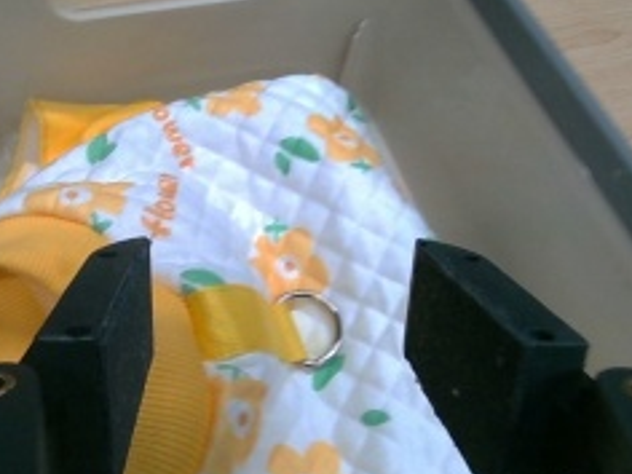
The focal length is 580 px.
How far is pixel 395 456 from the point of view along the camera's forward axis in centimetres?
16.4

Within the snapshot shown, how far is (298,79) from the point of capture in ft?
0.724

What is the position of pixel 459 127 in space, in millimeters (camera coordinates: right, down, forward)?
(49, -38, 214)

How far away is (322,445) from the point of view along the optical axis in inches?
6.54

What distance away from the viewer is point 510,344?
7.7cm

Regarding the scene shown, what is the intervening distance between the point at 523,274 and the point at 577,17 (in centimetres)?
20.3

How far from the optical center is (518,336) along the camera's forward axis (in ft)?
0.250

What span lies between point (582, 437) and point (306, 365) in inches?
4.54

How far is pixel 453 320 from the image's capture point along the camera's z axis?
91mm

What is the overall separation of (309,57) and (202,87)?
48 mm

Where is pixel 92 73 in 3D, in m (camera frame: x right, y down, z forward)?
(-0.088, -0.064, 0.219)

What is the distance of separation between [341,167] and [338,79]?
0.275 ft

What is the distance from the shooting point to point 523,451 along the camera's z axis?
7.8 cm

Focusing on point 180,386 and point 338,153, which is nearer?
point 180,386

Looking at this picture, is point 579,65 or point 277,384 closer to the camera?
point 277,384

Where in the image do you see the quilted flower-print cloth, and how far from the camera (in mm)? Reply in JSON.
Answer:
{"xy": [360, 295], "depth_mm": 189}

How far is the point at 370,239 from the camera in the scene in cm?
19.0

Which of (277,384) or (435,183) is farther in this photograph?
(435,183)
